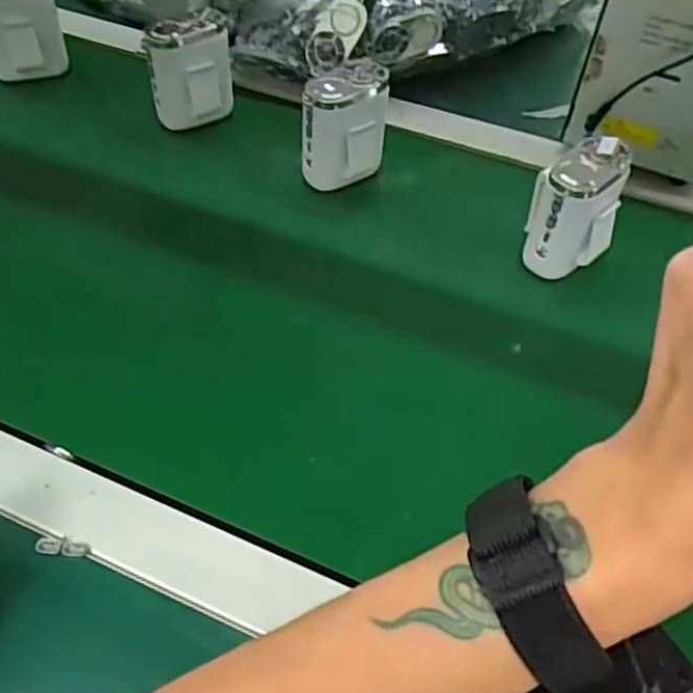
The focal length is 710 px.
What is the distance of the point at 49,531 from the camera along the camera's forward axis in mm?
363

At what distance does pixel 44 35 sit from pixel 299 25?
230 millimetres

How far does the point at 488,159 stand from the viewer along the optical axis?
0.615 metres

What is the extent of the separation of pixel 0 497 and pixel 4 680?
0.293 ft

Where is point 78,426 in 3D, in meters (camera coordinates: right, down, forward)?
(-0.165, 0.050, 0.434)

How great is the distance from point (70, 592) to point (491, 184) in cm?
43.9

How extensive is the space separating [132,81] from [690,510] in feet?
2.039

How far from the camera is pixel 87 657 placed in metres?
0.372

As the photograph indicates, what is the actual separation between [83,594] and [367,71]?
408mm

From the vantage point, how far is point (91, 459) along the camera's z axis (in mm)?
424

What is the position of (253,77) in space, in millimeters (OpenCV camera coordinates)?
(-86, -248, 655)

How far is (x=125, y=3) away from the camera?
746 millimetres

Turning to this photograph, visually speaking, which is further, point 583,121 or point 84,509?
point 583,121

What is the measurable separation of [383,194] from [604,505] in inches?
16.40

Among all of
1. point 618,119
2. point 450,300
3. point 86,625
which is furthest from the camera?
point 618,119

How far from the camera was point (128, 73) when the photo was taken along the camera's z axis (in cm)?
66.8

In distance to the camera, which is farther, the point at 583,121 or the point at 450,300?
the point at 583,121

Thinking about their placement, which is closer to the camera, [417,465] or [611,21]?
[417,465]

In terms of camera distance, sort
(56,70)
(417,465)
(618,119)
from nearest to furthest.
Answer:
(417,465), (618,119), (56,70)

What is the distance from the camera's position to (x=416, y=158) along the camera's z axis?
61.2 centimetres

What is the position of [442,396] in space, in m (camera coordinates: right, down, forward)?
(0.065, 0.034, 0.478)

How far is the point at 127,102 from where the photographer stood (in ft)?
2.106

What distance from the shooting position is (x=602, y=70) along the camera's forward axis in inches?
21.87
